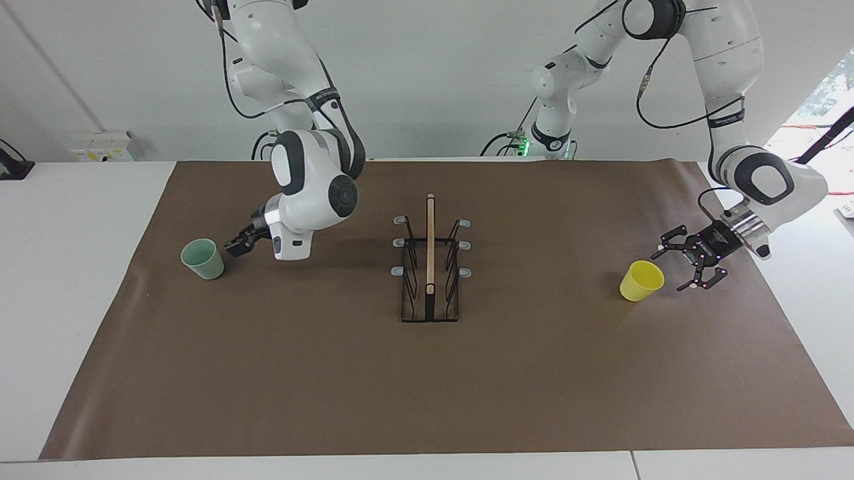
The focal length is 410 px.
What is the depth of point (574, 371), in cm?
88.0
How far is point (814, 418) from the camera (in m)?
0.84
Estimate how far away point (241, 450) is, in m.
0.78
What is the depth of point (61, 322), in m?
0.92
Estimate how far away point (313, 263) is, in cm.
102.7
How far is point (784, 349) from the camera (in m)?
0.92
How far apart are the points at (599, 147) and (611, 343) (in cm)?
143.2
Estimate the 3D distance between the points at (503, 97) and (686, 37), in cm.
104.3
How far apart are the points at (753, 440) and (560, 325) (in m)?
0.41
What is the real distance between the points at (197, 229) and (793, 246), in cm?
159.5
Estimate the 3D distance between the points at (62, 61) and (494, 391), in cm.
198.4
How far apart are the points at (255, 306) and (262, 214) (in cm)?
28.0
